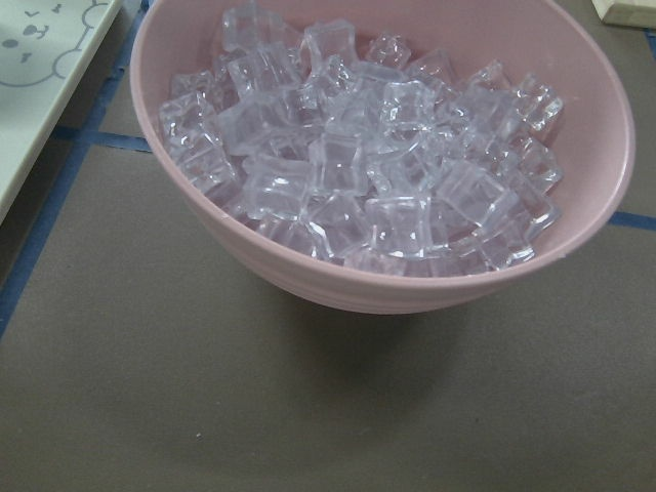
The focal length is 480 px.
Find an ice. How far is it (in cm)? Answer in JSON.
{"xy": [387, 50], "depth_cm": 26.1}
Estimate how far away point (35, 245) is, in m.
0.239
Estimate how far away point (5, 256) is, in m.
0.234
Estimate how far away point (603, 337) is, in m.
0.250
